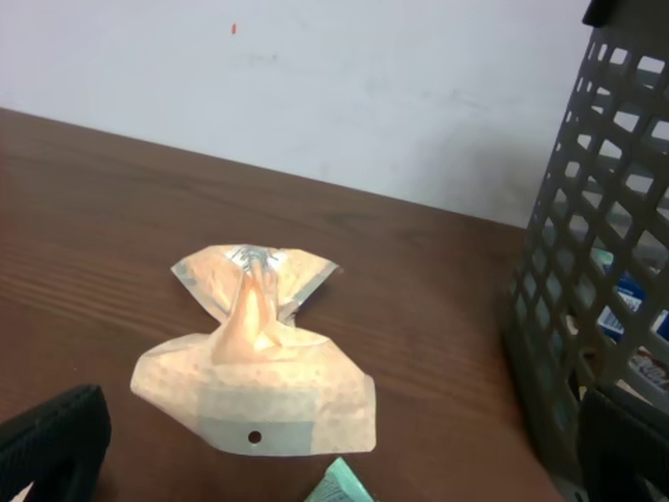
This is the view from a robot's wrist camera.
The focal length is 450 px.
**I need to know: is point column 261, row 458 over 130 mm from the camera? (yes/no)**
Yes

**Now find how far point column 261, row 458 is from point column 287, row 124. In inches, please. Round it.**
17

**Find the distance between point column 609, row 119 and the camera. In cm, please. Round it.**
26

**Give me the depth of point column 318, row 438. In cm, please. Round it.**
27

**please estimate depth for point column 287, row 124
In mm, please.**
585

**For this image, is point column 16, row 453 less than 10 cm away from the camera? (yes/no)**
Yes

